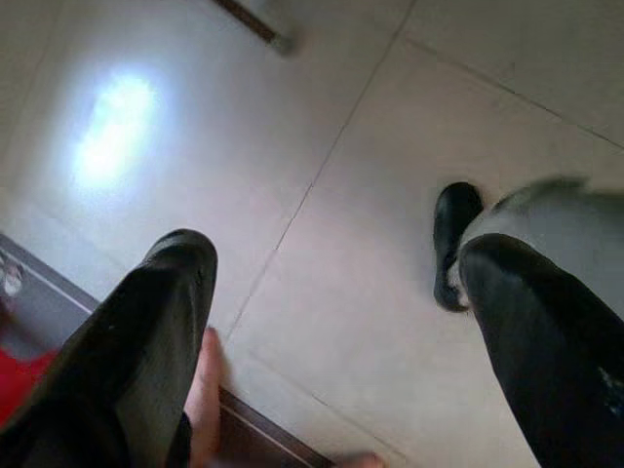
the tiled floor at column 322, row 145 depth from viewpoint - 632 mm
sensor-to-point column 385, row 370 distance - 652 mm
sensor-to-point column 243, row 257 distance - 689 mm
